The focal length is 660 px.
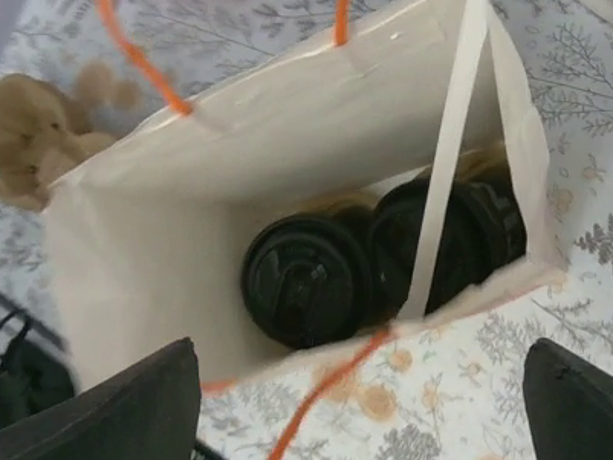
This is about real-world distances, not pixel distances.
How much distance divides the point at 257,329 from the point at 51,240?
166 millimetres

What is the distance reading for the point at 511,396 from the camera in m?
0.48

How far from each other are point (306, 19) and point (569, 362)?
0.50 m

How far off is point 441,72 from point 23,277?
50.6 centimetres

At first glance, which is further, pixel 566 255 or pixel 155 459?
pixel 566 255

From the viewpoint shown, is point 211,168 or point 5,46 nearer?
point 211,168

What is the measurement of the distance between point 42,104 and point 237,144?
0.32 metres

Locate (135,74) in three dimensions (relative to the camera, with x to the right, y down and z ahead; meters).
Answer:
(-0.158, -0.144, 0.641)

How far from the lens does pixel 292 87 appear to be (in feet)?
0.98

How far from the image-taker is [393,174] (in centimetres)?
49.1

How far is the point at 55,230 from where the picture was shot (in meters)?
0.32

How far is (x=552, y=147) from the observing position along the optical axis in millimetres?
484

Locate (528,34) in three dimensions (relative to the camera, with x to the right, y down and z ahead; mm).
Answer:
(169, -149, 499)

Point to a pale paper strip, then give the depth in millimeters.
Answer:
(451, 127), 302 millimeters

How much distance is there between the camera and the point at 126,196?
0.35 meters

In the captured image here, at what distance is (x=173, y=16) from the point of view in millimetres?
630

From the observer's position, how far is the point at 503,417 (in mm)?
480

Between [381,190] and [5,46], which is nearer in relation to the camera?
[381,190]
